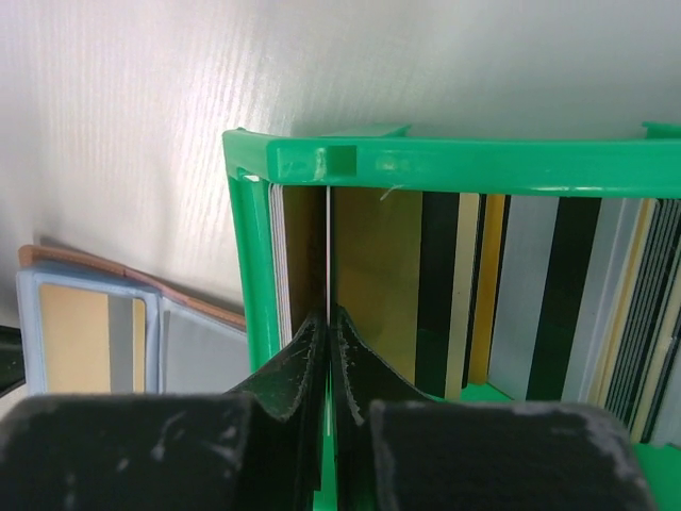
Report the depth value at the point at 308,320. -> The depth is 0.126 meters.
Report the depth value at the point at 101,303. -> The depth is 0.216 meters.
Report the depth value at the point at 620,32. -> The depth is 0.132 meters.
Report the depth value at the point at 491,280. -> The depth is 0.161 meters.
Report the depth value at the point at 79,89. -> The depth is 0.191 meters.
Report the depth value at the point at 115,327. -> The depth is 0.220 meters.
